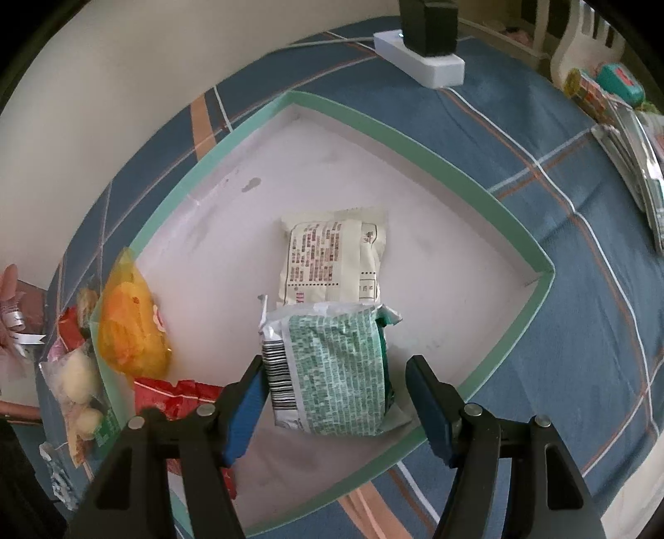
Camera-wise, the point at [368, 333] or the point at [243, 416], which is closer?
the point at [243, 416]
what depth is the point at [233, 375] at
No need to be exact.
152 millimeters
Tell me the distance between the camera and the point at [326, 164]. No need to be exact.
170 millimeters
